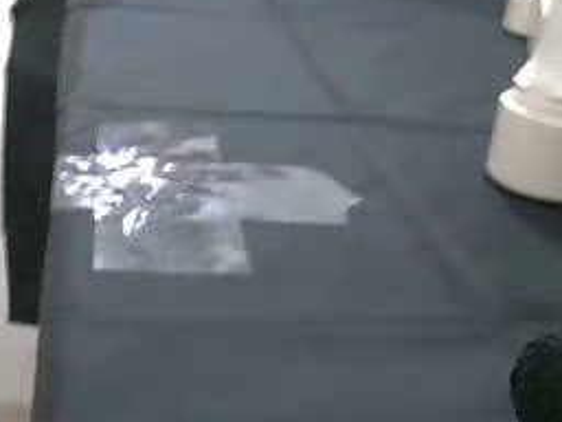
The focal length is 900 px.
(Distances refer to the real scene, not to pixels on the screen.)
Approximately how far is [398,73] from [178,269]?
0.877ft

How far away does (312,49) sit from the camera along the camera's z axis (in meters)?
0.563

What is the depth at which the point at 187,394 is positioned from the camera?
253mm

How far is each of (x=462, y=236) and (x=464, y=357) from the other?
0.087m

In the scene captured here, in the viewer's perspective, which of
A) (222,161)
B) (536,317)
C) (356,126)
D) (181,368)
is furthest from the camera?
(356,126)

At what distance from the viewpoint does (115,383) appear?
0.253 m

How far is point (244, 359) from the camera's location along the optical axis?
0.273 m

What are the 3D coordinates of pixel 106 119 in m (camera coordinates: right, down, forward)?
(-0.083, -0.043, 0.429)

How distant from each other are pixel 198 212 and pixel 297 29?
272 mm

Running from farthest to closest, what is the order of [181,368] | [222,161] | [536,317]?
[222,161], [536,317], [181,368]

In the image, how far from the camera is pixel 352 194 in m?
0.390

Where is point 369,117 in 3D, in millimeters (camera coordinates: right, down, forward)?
(45, -47, 476)

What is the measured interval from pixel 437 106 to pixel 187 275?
0.235 meters

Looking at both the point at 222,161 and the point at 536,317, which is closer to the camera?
the point at 536,317

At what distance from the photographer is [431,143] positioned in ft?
1.497

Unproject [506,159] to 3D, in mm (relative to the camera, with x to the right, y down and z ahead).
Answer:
(100, -22, 412)

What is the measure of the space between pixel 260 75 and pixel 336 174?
12.4 cm

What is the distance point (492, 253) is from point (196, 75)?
0.691 ft

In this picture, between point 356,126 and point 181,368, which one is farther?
point 356,126

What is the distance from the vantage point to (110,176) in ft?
1.233

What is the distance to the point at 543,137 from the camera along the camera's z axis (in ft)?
1.306

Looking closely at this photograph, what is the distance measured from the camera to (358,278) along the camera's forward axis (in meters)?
0.326
